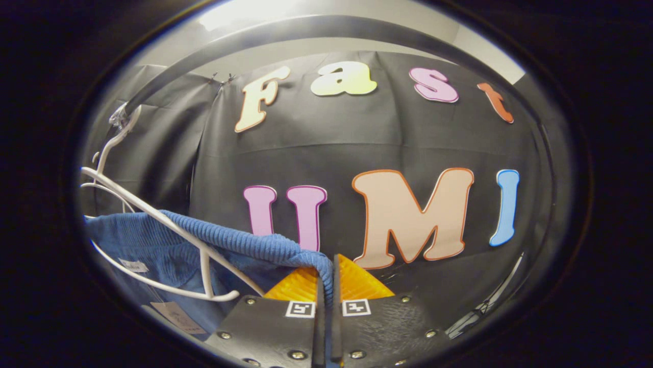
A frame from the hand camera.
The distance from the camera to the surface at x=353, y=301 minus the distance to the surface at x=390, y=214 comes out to -30.1 cm.
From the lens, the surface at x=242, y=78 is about 62.6 cm away.
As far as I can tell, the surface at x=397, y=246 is 36.2 cm from the camera.
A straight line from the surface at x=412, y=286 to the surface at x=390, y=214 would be 27.7 cm long.
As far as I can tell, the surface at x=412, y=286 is 34.8 cm from the camera.
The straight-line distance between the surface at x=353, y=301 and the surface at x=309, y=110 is 53.9 cm.
